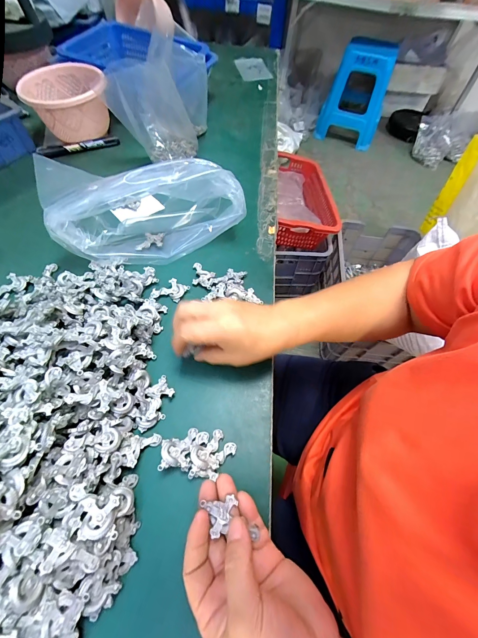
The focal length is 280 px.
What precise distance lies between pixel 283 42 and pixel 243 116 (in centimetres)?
136.0

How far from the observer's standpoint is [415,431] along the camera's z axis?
7.52 inches

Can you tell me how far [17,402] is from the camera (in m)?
0.250

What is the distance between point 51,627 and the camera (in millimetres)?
204

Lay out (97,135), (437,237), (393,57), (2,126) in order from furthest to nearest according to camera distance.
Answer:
(393,57)
(437,237)
(97,135)
(2,126)

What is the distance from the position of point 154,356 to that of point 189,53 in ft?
1.503

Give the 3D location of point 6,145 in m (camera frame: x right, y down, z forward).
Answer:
(-0.415, -0.311, 0.494)

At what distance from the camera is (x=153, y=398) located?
1.010 ft

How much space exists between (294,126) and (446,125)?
77.5cm

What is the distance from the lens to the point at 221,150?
1.766ft

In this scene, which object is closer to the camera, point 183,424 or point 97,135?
point 183,424

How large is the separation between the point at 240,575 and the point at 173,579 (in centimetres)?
10.0

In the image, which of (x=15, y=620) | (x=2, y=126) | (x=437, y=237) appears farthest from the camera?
(x=437, y=237)

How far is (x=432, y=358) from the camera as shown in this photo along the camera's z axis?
0.199 metres

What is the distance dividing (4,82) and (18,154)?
24.4cm

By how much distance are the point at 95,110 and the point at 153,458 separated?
1.937 ft

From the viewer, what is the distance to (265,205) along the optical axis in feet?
1.575

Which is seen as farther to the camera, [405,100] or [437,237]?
[405,100]

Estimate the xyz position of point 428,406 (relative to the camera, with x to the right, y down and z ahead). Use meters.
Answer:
(0.130, 0.059, 0.188)

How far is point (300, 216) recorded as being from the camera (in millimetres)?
1076

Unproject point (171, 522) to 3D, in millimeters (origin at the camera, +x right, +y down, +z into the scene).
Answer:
(-64, 192, 269)

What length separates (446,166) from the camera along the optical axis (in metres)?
1.462
